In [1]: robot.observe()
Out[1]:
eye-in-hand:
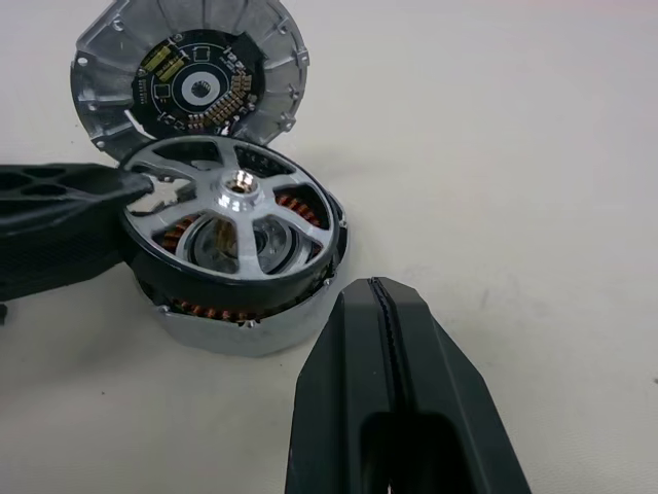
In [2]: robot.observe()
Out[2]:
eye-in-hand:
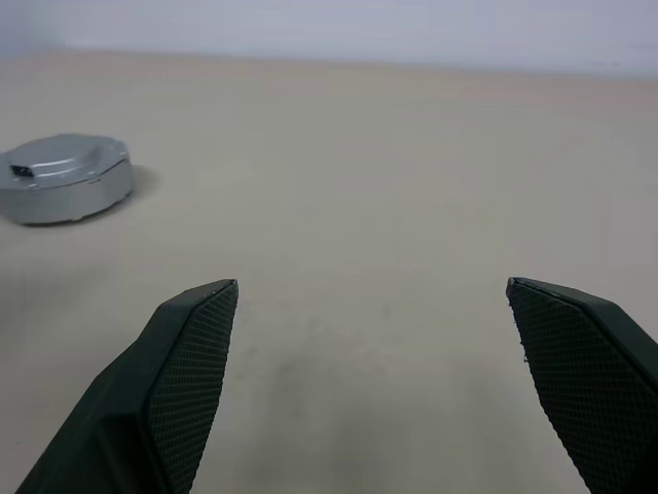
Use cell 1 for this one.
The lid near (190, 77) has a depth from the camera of 159 mm.
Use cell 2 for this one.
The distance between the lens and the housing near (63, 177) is 236 mm.
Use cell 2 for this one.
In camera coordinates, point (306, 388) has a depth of 150 mm.
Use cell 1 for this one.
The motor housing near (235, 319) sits 137 mm from the camera.
